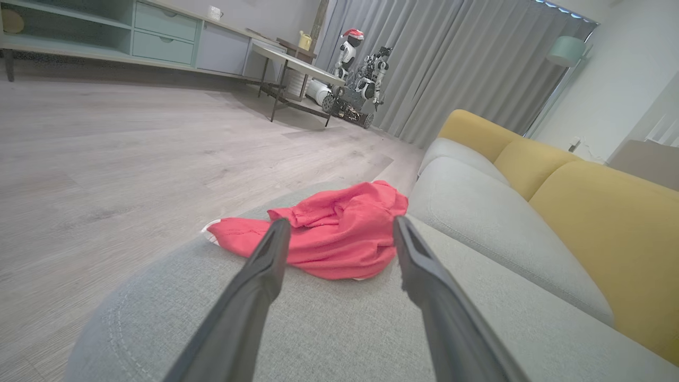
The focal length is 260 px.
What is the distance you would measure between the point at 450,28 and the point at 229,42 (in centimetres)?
270.1

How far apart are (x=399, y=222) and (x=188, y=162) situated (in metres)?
1.206

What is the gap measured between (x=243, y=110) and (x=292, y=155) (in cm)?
74.8

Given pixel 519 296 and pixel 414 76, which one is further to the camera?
pixel 414 76

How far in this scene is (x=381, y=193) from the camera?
0.341 m

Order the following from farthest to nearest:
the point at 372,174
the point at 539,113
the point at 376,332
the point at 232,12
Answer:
1. the point at 539,113
2. the point at 232,12
3. the point at 372,174
4. the point at 376,332

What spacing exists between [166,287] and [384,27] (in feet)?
13.377

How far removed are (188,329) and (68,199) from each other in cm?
81.7

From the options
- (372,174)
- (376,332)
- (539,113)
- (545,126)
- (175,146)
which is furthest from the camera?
(539,113)

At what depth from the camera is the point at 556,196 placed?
1256 millimetres

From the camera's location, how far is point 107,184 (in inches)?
31.53

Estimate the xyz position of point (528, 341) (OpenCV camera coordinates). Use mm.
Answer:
(232, 172, 311)

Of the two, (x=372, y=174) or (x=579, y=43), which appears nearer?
(x=372, y=174)

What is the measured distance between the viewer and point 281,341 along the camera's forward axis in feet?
0.712

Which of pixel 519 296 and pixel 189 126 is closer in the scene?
pixel 519 296

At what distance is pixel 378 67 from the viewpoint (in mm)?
3215

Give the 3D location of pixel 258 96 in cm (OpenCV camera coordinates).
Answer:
(-81.1, -105.0, 255.2)

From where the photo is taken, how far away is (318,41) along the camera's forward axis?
11.099ft

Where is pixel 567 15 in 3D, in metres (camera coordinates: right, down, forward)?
(2.567, -2.116, 2.756)

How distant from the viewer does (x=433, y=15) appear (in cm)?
319.9

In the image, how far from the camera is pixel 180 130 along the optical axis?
130.6 centimetres

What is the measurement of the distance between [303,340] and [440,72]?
3872mm

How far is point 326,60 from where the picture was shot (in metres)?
3.814
